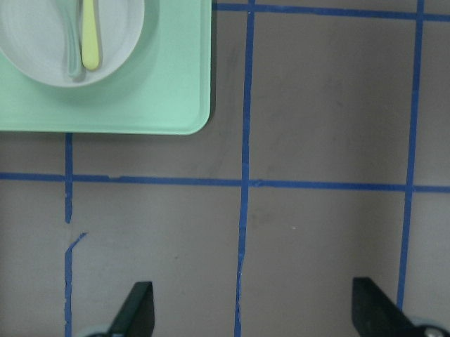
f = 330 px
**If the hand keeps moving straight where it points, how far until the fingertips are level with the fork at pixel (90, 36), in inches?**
11 inches

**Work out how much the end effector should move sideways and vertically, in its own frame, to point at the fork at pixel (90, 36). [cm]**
left: 19 centimetres / up: 20 centimetres

